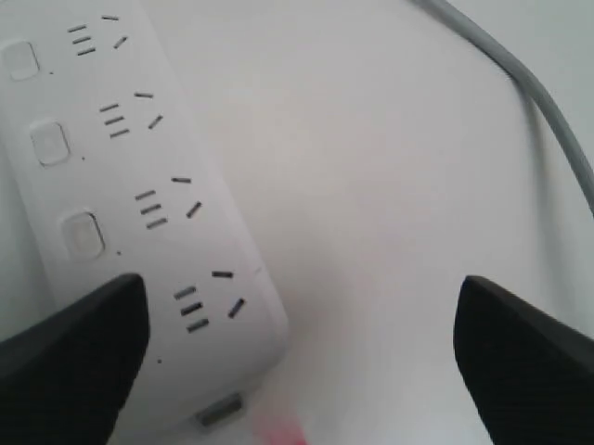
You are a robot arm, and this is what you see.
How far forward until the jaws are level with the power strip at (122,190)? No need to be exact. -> 6 centimeters
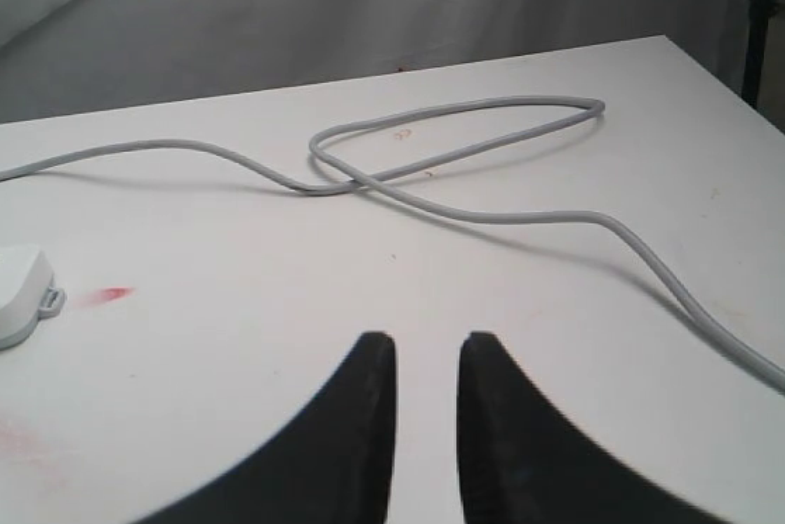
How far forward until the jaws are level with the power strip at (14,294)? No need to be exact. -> 25 centimeters
